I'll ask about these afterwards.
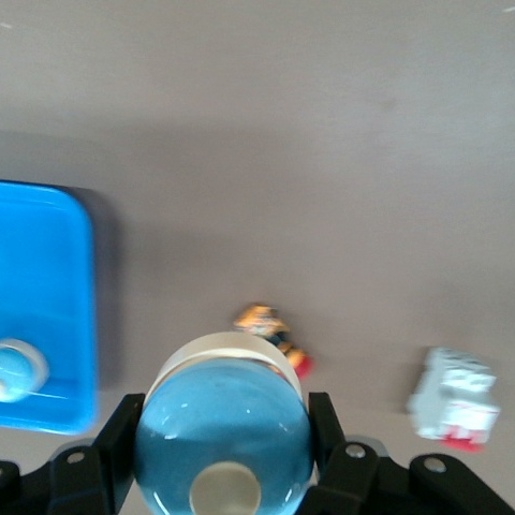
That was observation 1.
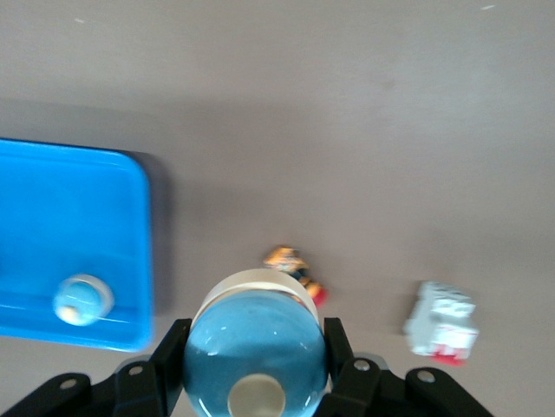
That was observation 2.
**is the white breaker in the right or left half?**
right

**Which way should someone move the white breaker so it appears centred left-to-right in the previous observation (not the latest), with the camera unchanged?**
left

